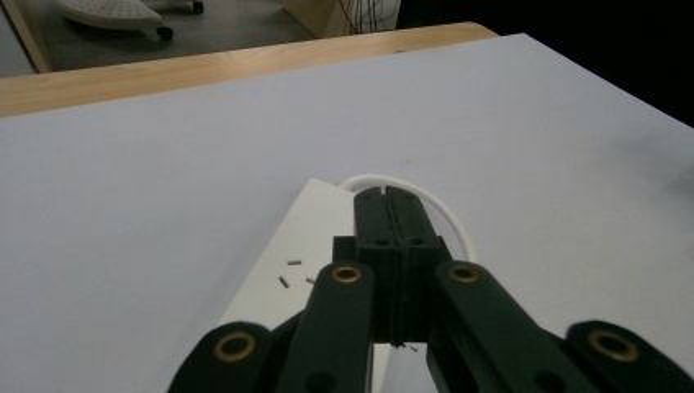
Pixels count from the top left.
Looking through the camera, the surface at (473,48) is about 52.3 centimeters away.
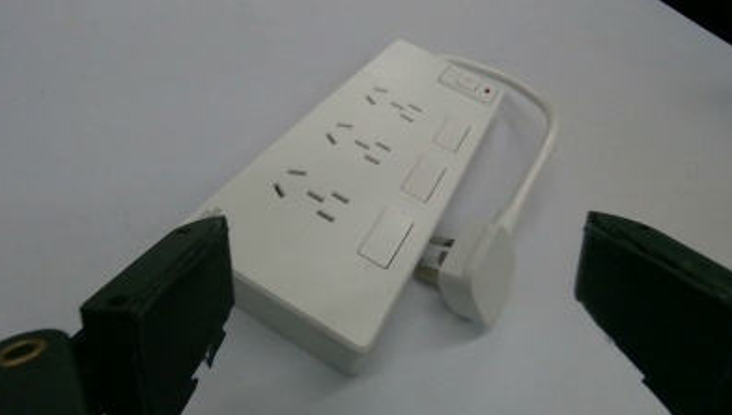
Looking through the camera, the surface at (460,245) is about 17.0 centimeters away.
